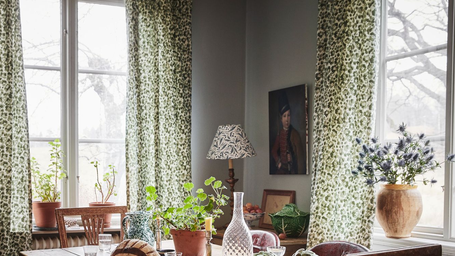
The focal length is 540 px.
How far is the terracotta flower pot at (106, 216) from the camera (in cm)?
403.5
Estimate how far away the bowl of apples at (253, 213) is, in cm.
412.5
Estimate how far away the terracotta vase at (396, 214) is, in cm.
318.0
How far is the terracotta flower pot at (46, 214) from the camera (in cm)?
396.1
